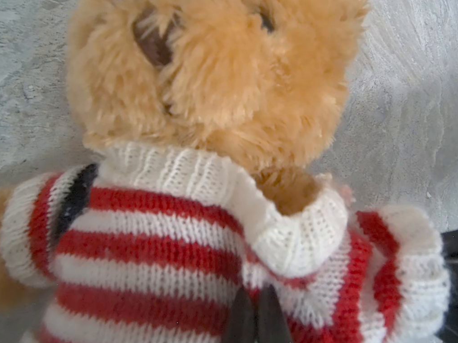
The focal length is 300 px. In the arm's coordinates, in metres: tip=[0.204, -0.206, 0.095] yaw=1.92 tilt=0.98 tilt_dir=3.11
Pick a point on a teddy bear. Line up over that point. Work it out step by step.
Teddy bear: pixel (217, 22)
Spot straight below the gripper: (170, 289)
Gap right in the picture ≈ -0.025 m (measured parallel to the ground, though from here the point appears right of the landing spot)
Gap up in the picture ≈ 0.078 m
Picture right, in the arm's axes = (cos(yaw), sin(yaw)) = (cos(1.92), sin(1.92)) = (-0.342, 0.940)
Picture up, in the arm's axes = (-sin(yaw), cos(yaw)) = (-0.940, -0.342)
Move = gap right × picture right + gap up × picture up = -0.025 × (-0.342, 0.940) + 0.078 × (-0.940, -0.342) = (-0.065, -0.050) m
Goal = tip + move = (0.204, -0.206) + (-0.065, -0.050) = (0.139, -0.256) m
Length of the move = √((-0.065)² + (-0.050)²) = 0.082 m
Lined up before moving (within 0.02 m)? 0.082 ≥ 0.02, so no
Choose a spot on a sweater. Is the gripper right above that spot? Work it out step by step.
Sweater: pixel (148, 230)
Spot straight below the gripper: (170, 289)
Gap right in the picture ≈ -0.033 m
Gap up in the picture ≈ 0.020 m
Picture right, in the arm's axes = (cos(yaw), sin(yaw)) = (cos(1.92), sin(1.92)) = (-0.342, 0.940)
Picture up, in the arm's axes = (-sin(yaw), cos(yaw)) = (-0.940, -0.342)
Move = gap right × picture right + gap up × picture up = -0.033 × (-0.342, 0.940) + 0.020 × (-0.940, -0.342) = (-0.008, -0.038) m
Goal = tip + move = (0.204, -0.206) + (-0.008, -0.038) = (0.196, -0.244) m
Length of the move = √((-0.008)² + (-0.038)²) = 0.039 m
Lined up (within 0.02 m)? 0.039 ≥ 0.02, so no
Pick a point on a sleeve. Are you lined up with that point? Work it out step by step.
Sleeve: pixel (48, 200)
Spot straight below the gripper: (170, 289)
Gap right in the picture ≈ -0.063 m
Gap up in the picture ≈ 0.031 m
Picture right, in the arm's axes = (cos(yaw), sin(yaw)) = (cos(1.92), sin(1.92)) = (-0.342, 0.940)
Picture up, in the arm's axes = (-sin(yaw), cos(yaw)) = (-0.940, -0.342)
Move = gap right × picture right + gap up × picture up = -0.063 × (-0.342, 0.940) + 0.031 × (-0.940, -0.342) = (-0.008, -0.070) m
Goal = tip + move = (0.204, -0.206) + (-0.008, -0.070) = (0.196, -0.276) m
Length of the move = √((-0.008)² + (-0.070)²) = 0.070 m
Lined up (within 0.02 m)? 0.070 ≥ 0.02, so no
